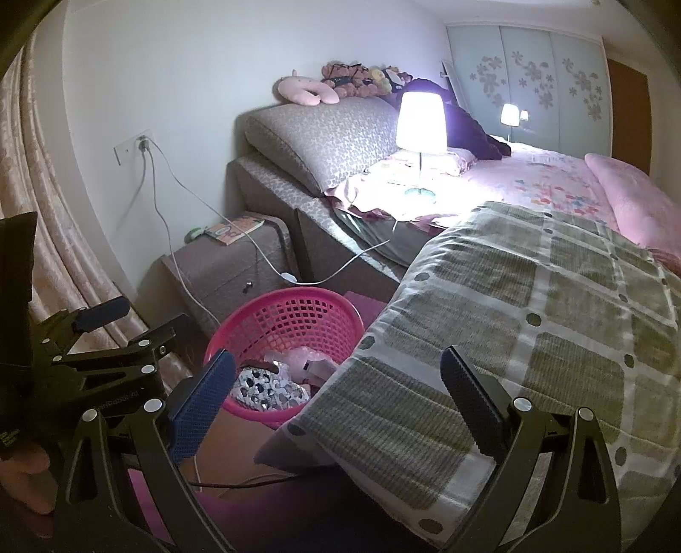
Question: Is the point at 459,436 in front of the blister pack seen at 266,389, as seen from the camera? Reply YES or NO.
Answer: YES

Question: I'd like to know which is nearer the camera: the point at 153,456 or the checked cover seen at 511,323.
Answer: The point at 153,456

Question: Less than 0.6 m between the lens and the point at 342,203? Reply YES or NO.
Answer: NO

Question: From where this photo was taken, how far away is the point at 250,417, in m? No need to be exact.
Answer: ~0.23 m

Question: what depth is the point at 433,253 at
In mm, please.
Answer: ~304 mm

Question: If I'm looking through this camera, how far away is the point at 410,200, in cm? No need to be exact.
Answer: ~83 cm

